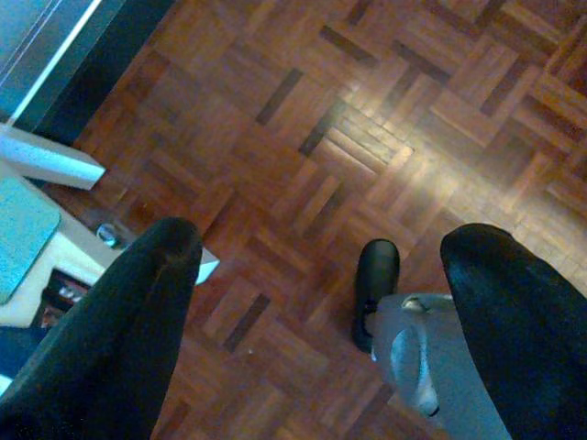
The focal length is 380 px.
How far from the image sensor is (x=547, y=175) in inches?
24.68

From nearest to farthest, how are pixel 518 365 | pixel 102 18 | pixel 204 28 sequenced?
pixel 518 365 < pixel 102 18 < pixel 204 28

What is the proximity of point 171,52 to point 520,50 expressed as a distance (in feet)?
2.014

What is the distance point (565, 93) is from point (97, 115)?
0.827 metres

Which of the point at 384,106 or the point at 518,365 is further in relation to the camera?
the point at 384,106

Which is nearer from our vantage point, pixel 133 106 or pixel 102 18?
pixel 102 18

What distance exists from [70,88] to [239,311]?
47.6 cm

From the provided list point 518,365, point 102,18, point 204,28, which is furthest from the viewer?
point 204,28

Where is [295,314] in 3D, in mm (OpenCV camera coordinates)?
(0, 167, 652)

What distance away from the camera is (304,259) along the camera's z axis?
2.149ft

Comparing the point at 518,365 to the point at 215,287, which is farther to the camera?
the point at 215,287

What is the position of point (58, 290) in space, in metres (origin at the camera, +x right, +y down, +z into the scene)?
(-0.225, 0.068, 0.352)

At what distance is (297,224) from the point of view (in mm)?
659

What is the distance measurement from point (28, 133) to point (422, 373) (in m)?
0.669

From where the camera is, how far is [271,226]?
663mm

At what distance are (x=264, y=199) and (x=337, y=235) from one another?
144 millimetres

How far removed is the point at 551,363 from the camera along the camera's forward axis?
62 millimetres

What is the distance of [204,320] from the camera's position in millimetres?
666

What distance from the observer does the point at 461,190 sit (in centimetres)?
63.7

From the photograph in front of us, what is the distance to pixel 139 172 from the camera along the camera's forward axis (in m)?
0.686

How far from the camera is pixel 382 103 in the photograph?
65.2cm

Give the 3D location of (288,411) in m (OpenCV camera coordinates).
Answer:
(-0.013, 0.333, 0.646)

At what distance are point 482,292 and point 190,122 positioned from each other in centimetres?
66.9
